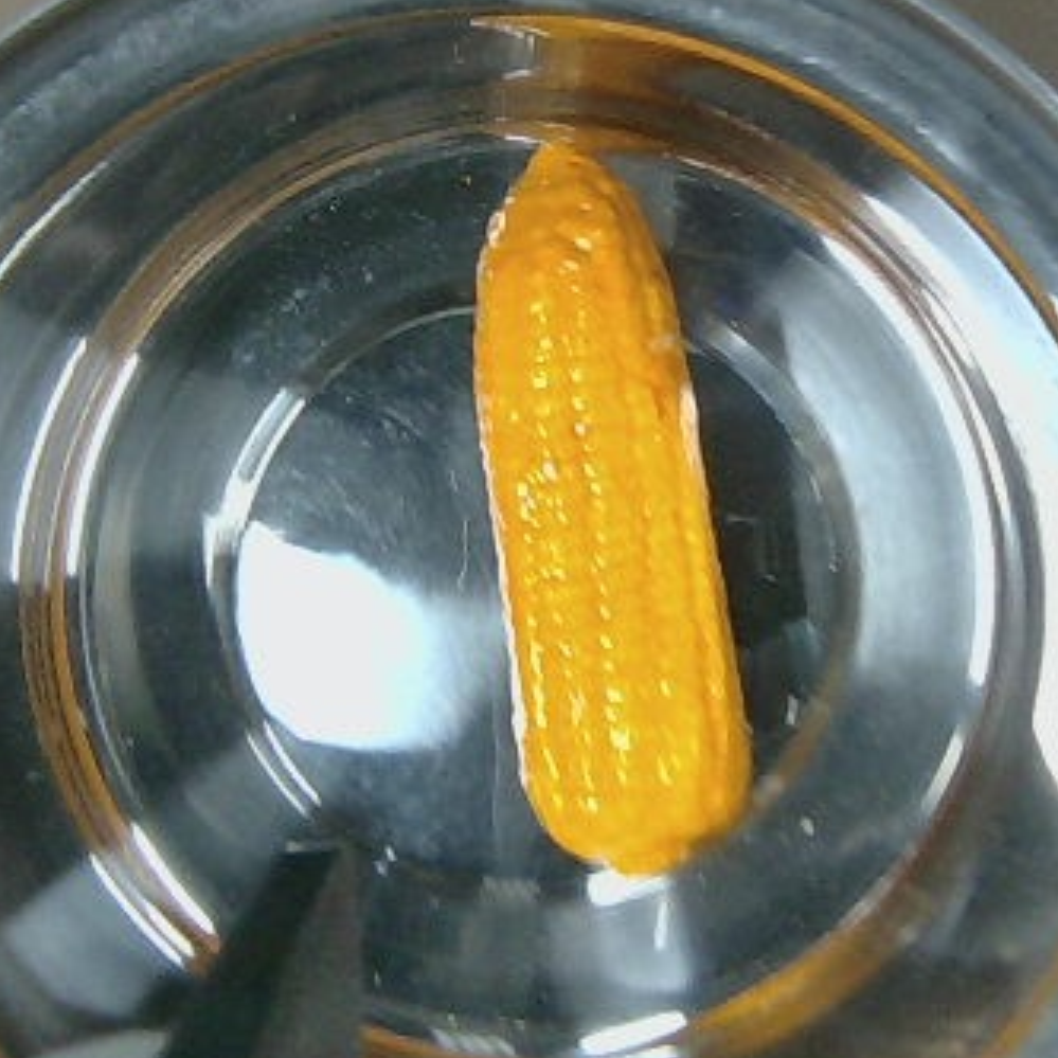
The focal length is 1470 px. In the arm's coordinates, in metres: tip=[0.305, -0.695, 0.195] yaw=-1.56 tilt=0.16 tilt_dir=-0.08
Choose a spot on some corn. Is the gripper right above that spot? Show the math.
Corn: at (630, 725)
Going straight down, the gripper lands at: (740, 691)
Error right in the picture ≈ -0.021 m
Error up in the picture ≈ -0.006 m
Picture right, in the arm's axes = (cos(yaw), sin(yaw)) = (cos(-1.56), sin(-1.56)) = (0.011, -1.000)
Picture up, in the arm's axes = (-sin(yaw), cos(yaw)) = (1.000, 0.011)
Move = error right × picture right + error up × picture up = -0.021 × (0.011, -1.000) + (-0.006) × (1.000, 0.011) = (-0.006, 0.021) m
Goal = tip + move = (0.305, -0.695) + (-0.006, 0.021) = (0.299, -0.674) m
Length of the move = √((-0.006)² + 0.021²) = 0.022 m
Lined up (within 0.02 m)? 0.022 ≥ 0.02, so no
